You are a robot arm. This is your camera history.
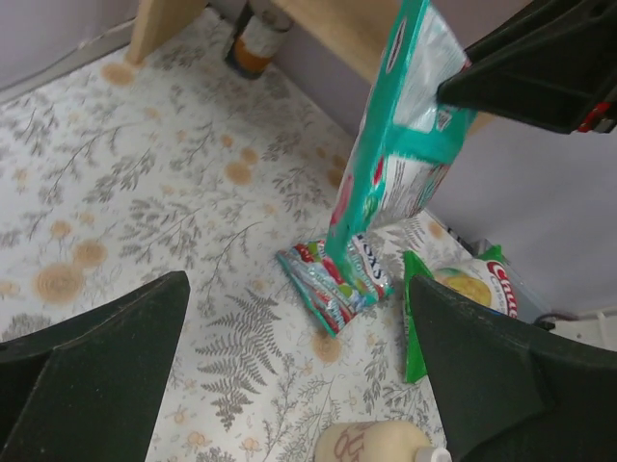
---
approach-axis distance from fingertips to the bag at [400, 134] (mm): 103
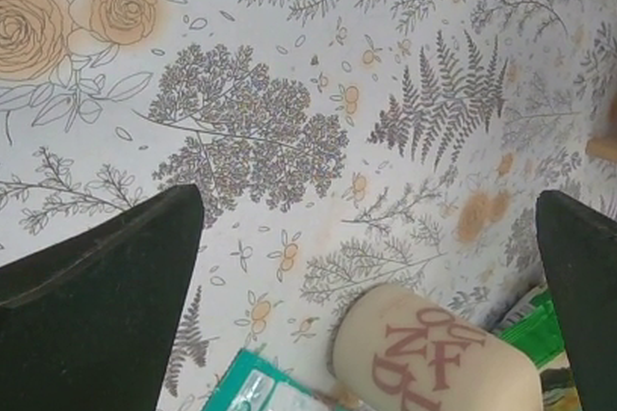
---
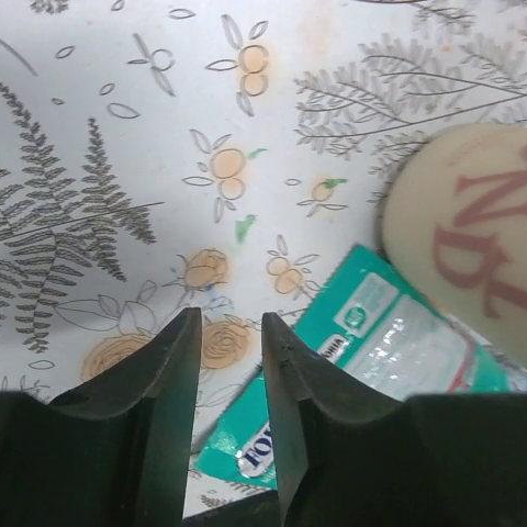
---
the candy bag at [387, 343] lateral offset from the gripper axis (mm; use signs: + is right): +72
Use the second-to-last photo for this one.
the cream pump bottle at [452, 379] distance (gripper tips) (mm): 227
